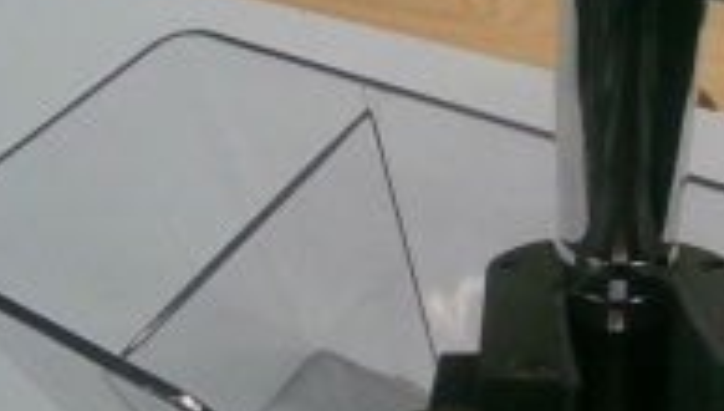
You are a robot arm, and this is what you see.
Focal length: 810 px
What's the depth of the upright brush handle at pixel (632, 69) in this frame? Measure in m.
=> About 0.080 meters from the camera.
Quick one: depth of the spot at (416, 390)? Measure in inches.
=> I'd say 7.6 inches.
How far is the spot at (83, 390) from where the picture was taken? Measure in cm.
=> It's 12.8 centimeters away.
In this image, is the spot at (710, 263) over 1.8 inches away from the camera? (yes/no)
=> yes
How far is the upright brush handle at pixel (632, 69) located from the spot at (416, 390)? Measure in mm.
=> Just about 127 millimeters.
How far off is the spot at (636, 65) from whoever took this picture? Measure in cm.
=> 8.0 centimeters.
